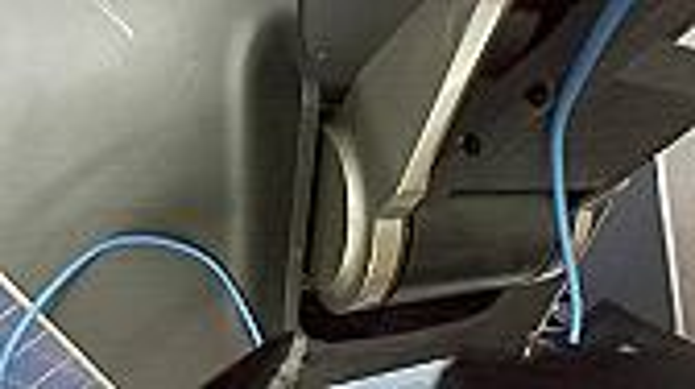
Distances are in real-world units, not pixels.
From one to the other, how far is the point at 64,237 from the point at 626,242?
132.9 cm

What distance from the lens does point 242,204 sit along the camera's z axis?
0.24 meters

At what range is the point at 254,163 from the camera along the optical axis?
23.6 centimetres

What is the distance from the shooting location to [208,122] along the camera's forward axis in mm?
228

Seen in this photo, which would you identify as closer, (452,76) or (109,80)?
(452,76)

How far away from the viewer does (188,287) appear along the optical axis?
0.24m

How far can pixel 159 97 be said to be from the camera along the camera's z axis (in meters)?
0.21

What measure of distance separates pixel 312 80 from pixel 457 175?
0.10 meters

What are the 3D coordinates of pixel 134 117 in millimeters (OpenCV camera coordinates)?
(-120, -50, 212)

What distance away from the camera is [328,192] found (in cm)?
21.1

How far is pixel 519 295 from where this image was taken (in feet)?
1.23

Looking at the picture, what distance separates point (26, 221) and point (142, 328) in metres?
0.09

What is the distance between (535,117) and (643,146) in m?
0.11

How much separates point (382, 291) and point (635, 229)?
1.22 metres

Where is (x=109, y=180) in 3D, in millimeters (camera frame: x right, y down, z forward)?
(-134, -14, 212)

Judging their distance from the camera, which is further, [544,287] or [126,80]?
[544,287]

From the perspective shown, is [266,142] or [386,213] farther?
[266,142]

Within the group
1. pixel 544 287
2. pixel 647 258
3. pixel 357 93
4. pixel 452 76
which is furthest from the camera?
pixel 647 258

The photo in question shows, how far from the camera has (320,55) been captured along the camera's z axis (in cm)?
27.8

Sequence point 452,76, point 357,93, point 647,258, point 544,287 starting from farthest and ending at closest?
1. point 647,258
2. point 544,287
3. point 357,93
4. point 452,76

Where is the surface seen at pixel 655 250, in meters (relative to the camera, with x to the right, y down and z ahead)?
(1.000, 0.144, 1.179)

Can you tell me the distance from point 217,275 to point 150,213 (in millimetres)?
57

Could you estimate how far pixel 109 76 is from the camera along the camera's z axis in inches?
8.02
